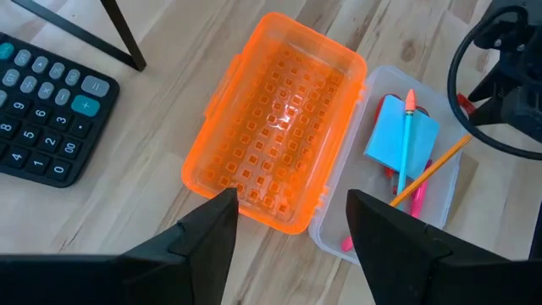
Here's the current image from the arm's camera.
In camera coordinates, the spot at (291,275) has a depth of 291mm.
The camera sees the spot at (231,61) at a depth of 323mm.
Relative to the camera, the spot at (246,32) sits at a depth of 333mm.
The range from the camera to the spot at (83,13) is 299mm.
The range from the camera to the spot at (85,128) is 264mm.
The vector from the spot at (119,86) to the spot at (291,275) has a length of 273mm.
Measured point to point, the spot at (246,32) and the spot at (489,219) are 389mm apart.
